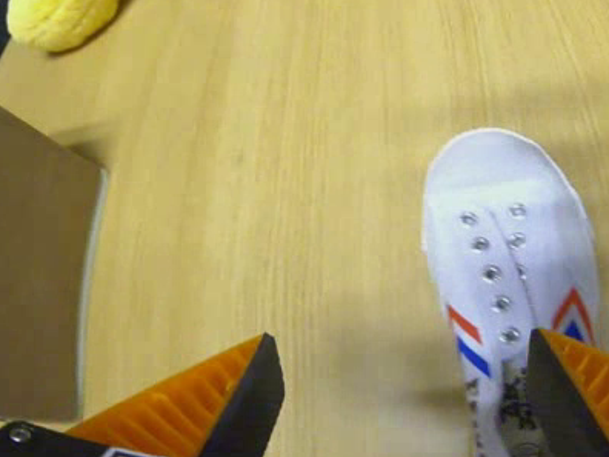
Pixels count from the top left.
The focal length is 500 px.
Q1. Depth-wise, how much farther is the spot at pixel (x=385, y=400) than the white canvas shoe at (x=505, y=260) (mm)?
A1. 54

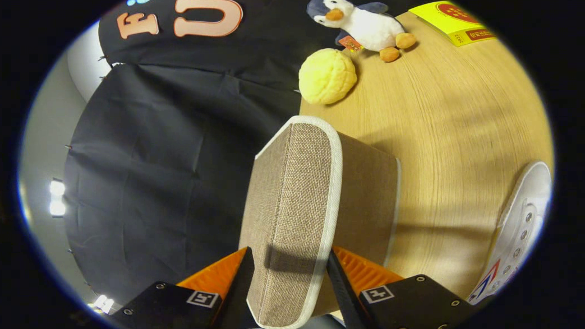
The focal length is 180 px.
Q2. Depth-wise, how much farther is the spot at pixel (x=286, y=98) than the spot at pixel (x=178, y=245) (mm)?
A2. 249

